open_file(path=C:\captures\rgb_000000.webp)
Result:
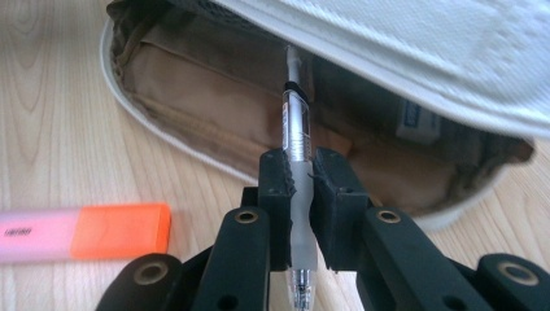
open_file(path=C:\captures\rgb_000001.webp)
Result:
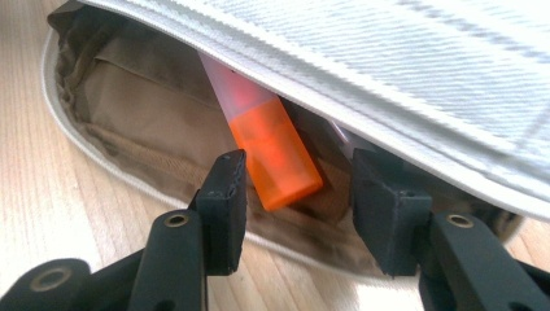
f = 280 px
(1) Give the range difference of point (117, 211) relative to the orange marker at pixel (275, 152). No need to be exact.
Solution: About 3 centimeters.
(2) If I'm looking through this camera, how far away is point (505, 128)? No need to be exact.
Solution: About 6 centimeters.
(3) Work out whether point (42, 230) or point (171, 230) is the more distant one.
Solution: Point (42, 230).
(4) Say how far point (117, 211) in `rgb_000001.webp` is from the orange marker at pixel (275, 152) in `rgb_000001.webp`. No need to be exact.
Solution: About 8 centimeters.
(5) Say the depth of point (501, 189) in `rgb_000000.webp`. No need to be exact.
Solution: About 14 centimeters.
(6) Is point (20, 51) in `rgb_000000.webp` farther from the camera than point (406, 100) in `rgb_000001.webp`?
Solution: Yes.
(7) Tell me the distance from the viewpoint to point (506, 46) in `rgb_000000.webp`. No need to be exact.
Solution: About 7 centimeters.
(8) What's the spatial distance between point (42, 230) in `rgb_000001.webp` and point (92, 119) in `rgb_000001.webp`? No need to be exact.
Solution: About 6 centimeters.
